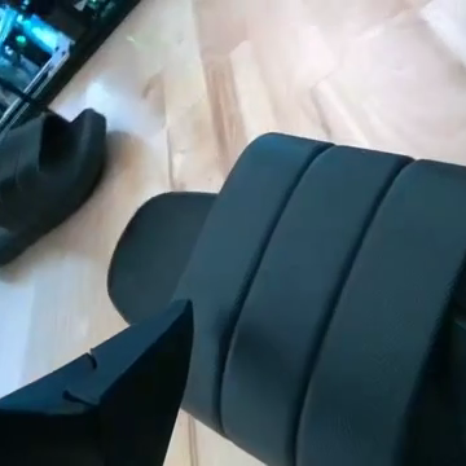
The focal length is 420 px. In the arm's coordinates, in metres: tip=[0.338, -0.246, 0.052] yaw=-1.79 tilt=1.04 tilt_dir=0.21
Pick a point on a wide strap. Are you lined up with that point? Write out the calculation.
Wide strap: pixel (348, 259)
Where the gripper would land if lowered straight down: (301, 310)
Gap right in the image ≈ 0.015 m
Gap up in the image ≈ 0.010 m
Image right, in the arm's axes = (cos(yaw), sin(yaw)) = (cos(-1.79), sin(-1.79)) = (-0.217, -0.976)
Image up, in the arm's axes = (-sin(yaw), cos(yaw)) = (0.976, -0.217)
Move = gap right × image right + gap up × image up = 0.015 × (-0.217, -0.976) + 0.010 × (0.976, -0.217) = (0.007, -0.017) m
New position = tip + move = (0.338, -0.246) + (0.007, -0.017) = (0.345, -0.263) m
Distance to move = √(0.007² + (-0.017)²) = 0.018 m
Lined up (within 0.02 m)? 0.018 < 0.02, so yes
